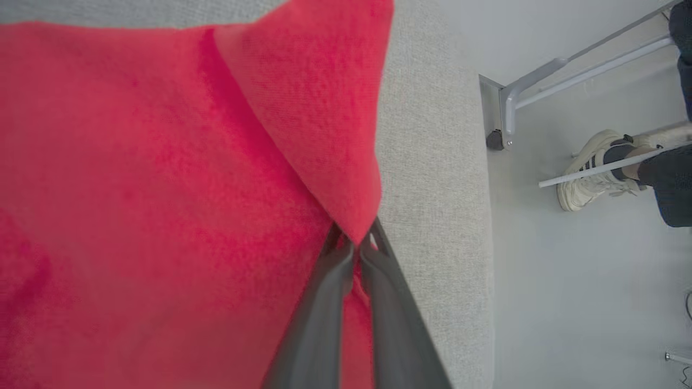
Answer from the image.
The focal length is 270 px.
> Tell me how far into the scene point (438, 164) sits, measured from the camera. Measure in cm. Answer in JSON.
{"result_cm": 25.3}
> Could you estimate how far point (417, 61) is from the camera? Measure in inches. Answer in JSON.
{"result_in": 10.4}
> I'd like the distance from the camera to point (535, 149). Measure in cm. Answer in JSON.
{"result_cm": 90.9}
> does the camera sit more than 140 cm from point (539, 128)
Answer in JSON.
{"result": false}
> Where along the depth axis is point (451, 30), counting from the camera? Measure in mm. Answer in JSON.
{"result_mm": 318}
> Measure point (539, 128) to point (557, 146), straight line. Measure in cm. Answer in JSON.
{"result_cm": 10.6}
